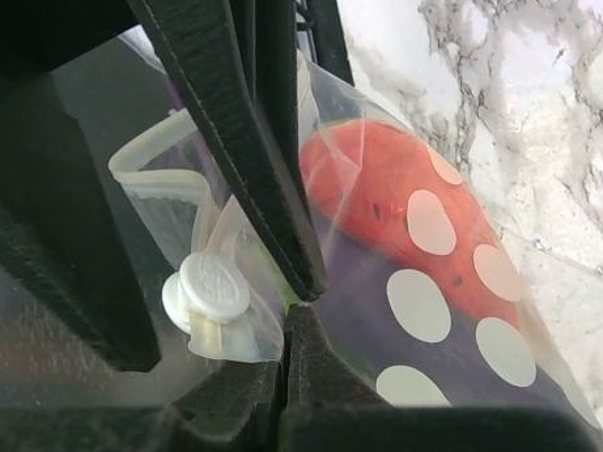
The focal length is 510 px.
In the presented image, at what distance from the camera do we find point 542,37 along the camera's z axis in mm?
414

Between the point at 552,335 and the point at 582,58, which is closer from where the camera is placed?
the point at 552,335

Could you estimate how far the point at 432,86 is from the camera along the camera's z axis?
17.33 inches

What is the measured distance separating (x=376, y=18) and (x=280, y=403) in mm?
455

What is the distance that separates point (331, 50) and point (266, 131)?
0.418m

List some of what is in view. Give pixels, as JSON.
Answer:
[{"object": "purple eggplant", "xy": [416, 357]}, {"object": "white zipper slider", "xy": [207, 291]}, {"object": "watermelon slice", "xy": [383, 200]}]

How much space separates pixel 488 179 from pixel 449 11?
157 millimetres

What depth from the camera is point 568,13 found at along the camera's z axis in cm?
40.9

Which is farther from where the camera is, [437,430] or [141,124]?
[141,124]

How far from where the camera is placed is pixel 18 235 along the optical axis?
8.7 cm

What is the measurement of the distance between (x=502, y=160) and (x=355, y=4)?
0.205m

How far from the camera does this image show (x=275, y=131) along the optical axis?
4.20 inches

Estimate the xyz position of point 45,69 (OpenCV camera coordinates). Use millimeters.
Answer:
(-60, -37, 123)

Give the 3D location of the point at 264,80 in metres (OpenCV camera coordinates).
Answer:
(-0.008, -0.031, 0.111)

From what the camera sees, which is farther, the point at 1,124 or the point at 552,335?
the point at 552,335

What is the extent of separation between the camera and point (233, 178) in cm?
8.6

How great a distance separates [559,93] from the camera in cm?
40.0

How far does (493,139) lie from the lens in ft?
1.350
